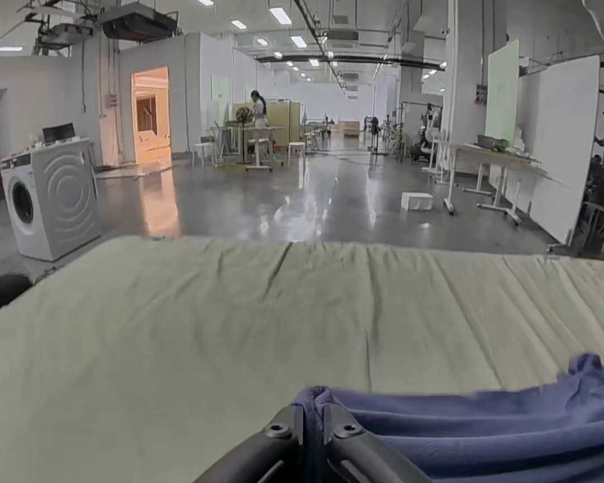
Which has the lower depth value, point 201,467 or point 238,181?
Point 201,467
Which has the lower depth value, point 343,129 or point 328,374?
Point 328,374
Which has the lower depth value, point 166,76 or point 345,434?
Point 345,434
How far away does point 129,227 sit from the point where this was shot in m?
About 2.87 m
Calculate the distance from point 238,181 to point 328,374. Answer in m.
About 4.47 m
